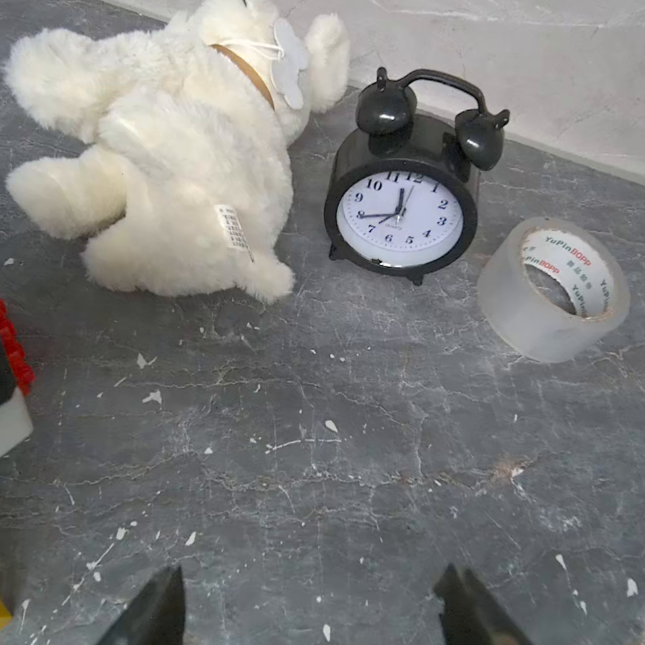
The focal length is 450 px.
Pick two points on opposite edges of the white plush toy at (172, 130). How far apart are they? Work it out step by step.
Physical size: about 20.1 cm
Opposite edges: (161, 294), (180, 14)
Size in the image = sqrt((180 - 161)^2 + (294 - 14)^2) = 281 px
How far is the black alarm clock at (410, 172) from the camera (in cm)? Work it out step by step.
Physical size: about 9.1 cm
Opposite edges: (338, 148), (477, 195)
Size in the image = sqrt((477 - 338)^2 + (195 - 148)^2) = 147 px
Depth = focal length * physical size / size in the image = 450 * 9.1 / 147 = 27.9 cm
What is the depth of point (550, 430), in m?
0.321
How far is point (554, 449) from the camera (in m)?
0.315
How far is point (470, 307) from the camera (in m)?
0.356
